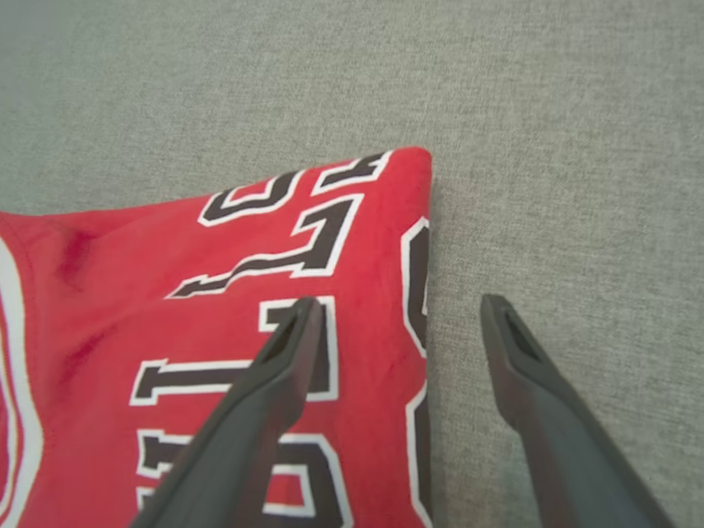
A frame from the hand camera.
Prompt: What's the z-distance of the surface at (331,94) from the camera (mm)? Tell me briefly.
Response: The camera sees the surface at (331,94) at a depth of 175 millimeters.

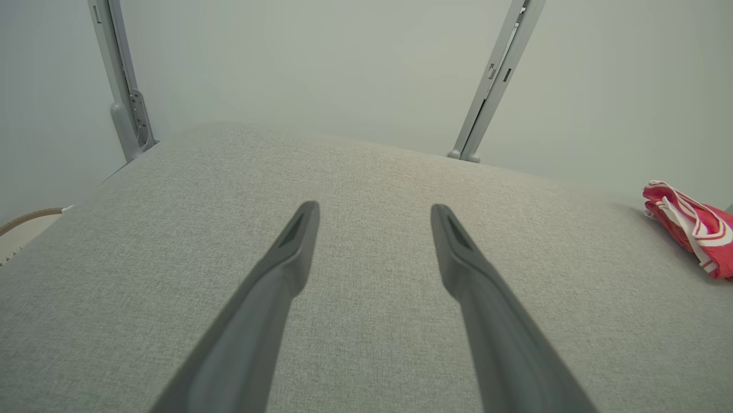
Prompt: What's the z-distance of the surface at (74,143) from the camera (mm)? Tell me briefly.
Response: The camera sees the surface at (74,143) at a depth of 600 millimeters.

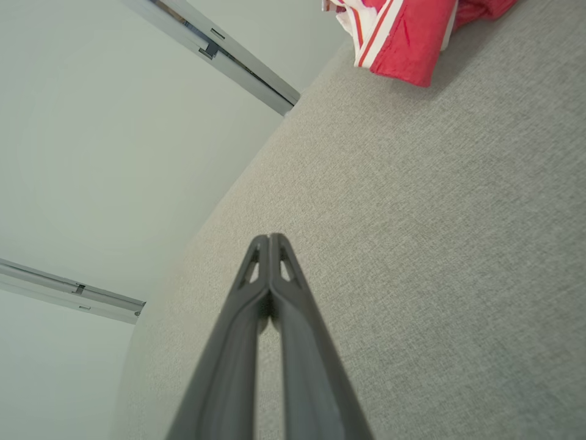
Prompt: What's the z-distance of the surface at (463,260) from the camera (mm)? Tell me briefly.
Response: The camera sees the surface at (463,260) at a depth of 175 millimeters.

